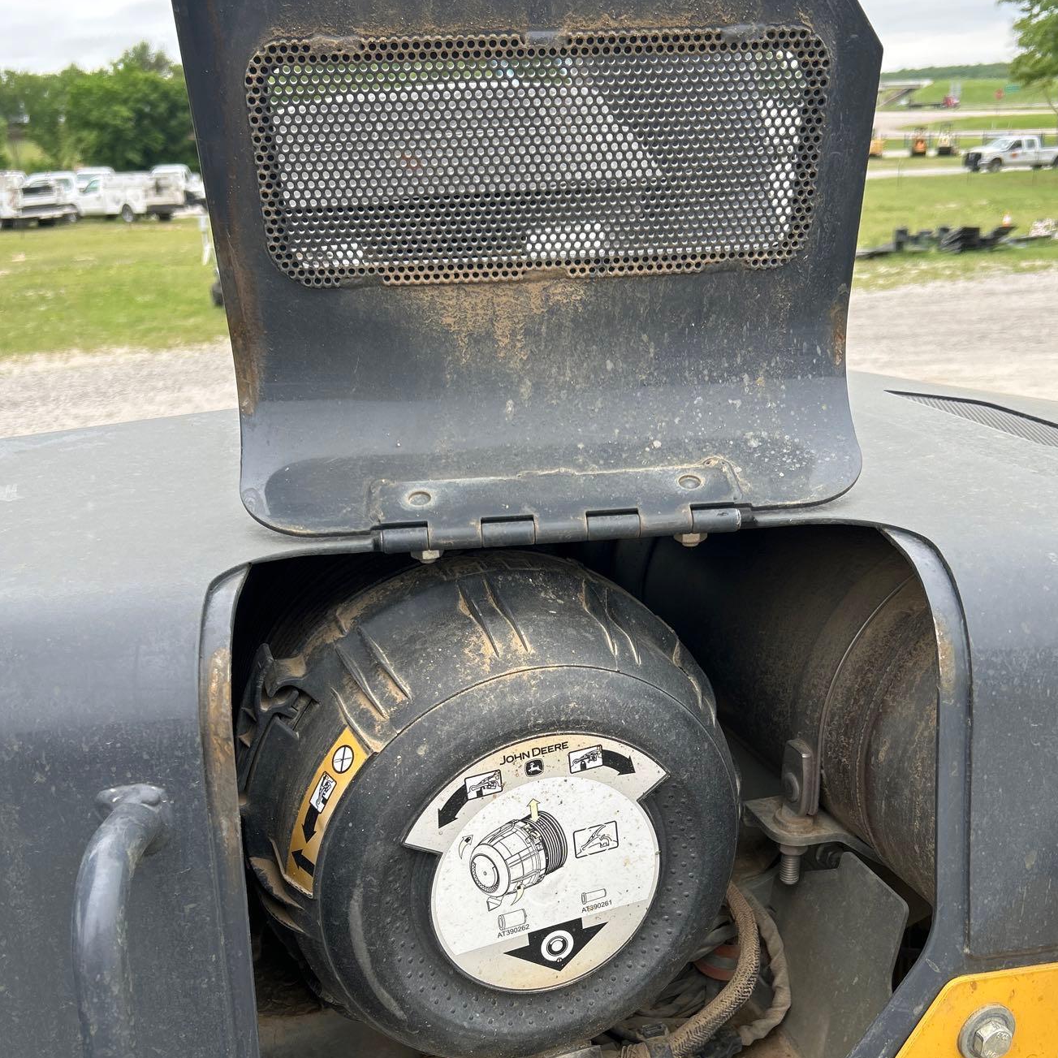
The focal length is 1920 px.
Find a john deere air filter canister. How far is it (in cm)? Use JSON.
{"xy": [490, 801], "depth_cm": 91.1}
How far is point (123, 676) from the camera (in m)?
0.866
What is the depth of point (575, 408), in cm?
95.2
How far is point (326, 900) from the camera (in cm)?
91.8
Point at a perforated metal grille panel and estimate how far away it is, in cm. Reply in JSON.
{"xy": [535, 150], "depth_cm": 91.3}
